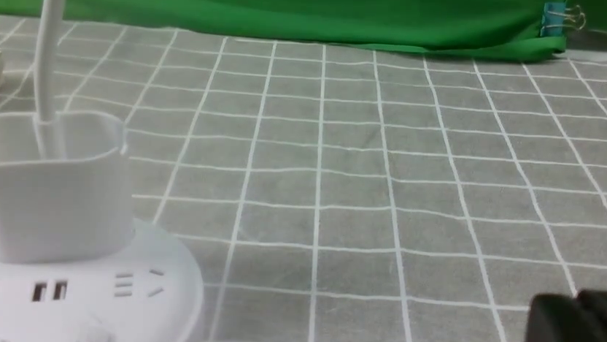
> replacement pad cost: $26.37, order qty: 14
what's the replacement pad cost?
$26.37
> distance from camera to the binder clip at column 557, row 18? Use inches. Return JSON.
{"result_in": 24.2}
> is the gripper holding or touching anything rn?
No, it doesn't appear to be holding or touching anything.
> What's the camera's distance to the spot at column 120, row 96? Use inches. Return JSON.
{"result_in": 20.7}
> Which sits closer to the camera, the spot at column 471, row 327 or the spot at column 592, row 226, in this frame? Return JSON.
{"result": "spot at column 471, row 327"}
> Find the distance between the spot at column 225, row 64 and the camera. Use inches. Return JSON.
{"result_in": 23.1}
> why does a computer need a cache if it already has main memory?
A cache keeps frequently used data closer to the processor so it can be reached faster than from main memory.
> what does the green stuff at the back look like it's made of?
Fabric
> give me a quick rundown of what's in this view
A grey surface with a white grid pattern fills most of the frame, with green cloth along the back edge. On the left is a white rounded device with socket-like slots on its base and a cup-shaped part on top. A blurry dark object pokes in at the bottom right corner.
